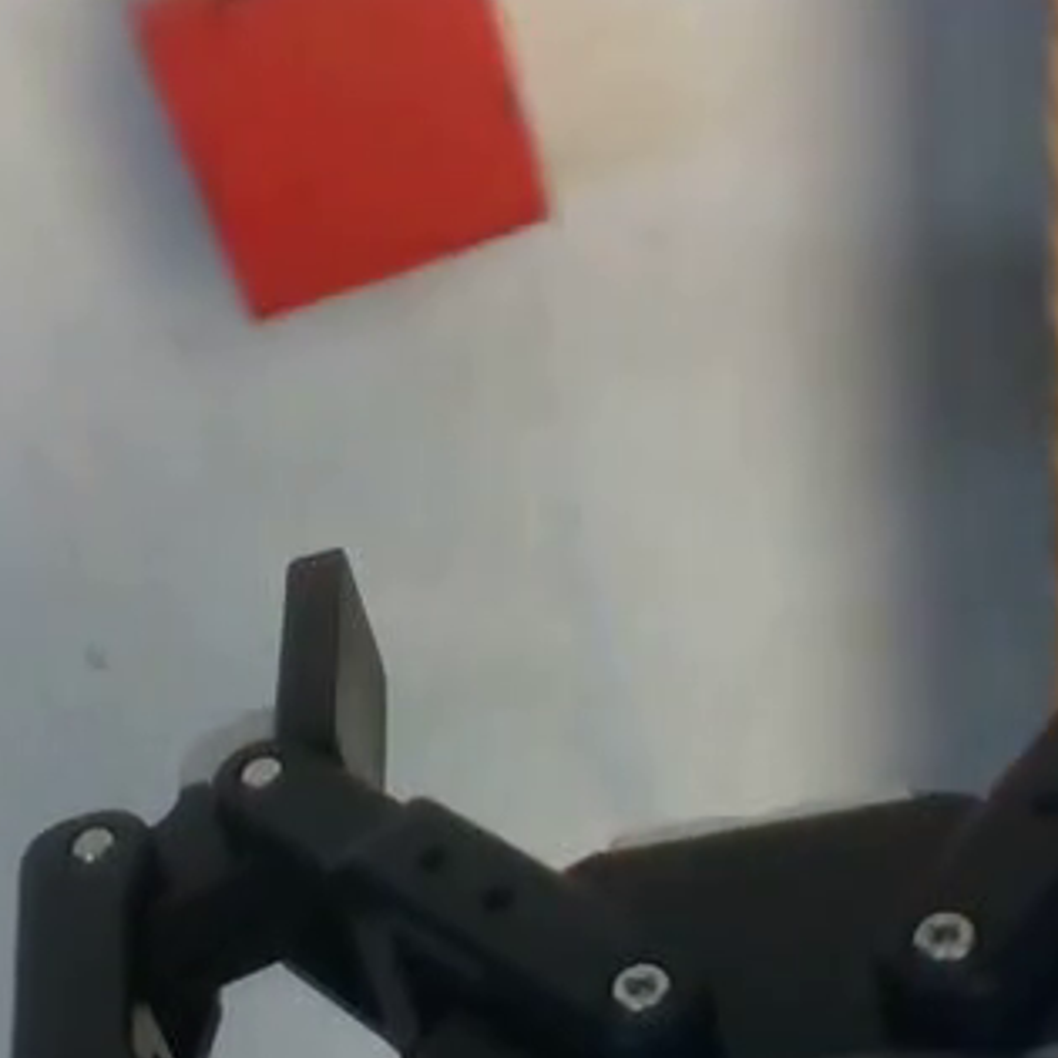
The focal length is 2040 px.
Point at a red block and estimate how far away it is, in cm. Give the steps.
Position in the image: (337, 89)
Opposite edges: (182, 141), (502, 49)
Size in the image = sqrt((502 - 182)**2 + (141 - 49)**2) = 333 px
Actual size ~ 4.7 cm
Depth = focal length * actual size / size in the image = 2040 * 4.7 / 333 = 28.8 cm
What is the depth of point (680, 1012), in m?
0.137
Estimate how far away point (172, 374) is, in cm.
36.9
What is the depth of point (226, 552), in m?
0.391
